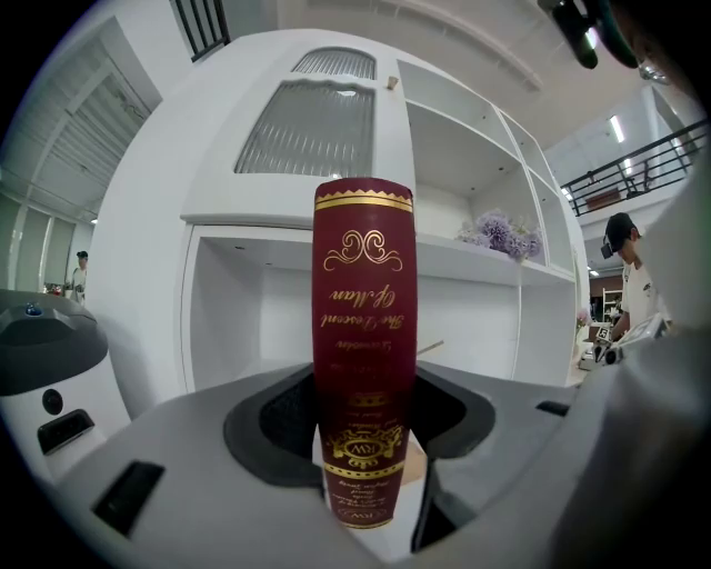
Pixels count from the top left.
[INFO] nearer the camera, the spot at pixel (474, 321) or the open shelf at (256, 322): The open shelf at (256, 322).
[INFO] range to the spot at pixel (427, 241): 20.9 cm.
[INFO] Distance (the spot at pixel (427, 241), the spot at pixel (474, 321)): 46.6 cm.
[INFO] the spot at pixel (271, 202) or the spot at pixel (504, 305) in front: The spot at pixel (271, 202).
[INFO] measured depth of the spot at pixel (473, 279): 47.8 cm.
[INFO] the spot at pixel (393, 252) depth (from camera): 6.9 cm.
